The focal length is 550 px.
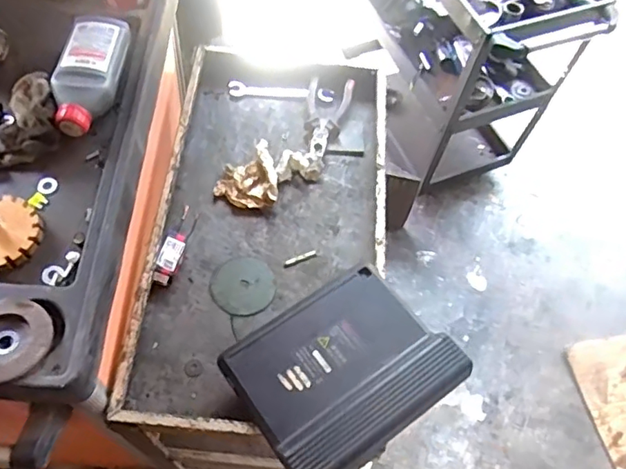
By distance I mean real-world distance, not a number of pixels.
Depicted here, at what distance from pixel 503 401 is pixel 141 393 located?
98.0 cm

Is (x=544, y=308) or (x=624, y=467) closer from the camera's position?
(x=624, y=467)

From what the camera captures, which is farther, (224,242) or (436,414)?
(436,414)

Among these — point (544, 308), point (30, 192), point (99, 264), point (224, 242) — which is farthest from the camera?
point (544, 308)

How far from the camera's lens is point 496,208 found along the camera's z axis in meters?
1.592

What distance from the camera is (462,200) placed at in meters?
1.581

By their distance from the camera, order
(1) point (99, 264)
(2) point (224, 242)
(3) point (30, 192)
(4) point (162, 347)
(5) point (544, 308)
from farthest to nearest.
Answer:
(5) point (544, 308), (2) point (224, 242), (4) point (162, 347), (3) point (30, 192), (1) point (99, 264)

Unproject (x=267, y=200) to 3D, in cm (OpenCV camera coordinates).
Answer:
(-7.0, -5.3, 84.3)

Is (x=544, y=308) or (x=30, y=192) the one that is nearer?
(x=30, y=192)

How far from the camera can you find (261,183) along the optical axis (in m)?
0.841

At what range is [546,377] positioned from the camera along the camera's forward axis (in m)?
1.396

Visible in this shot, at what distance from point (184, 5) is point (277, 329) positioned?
1.896 feet

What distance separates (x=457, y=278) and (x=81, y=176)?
1.098 m

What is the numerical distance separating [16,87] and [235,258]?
0.362 metres

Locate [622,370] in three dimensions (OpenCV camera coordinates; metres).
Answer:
(0.762, 0.334, 1.397)

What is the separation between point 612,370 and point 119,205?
128.7 centimetres

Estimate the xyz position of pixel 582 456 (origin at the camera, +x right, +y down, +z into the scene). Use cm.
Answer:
(62.7, 51.9, 131.8)

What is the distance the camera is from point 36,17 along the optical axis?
0.699m

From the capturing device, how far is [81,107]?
25.58 inches

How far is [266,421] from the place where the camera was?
2.116 feet

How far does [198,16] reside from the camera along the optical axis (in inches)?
37.40

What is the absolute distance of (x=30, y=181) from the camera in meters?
0.637

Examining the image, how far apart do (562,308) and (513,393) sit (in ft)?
0.892
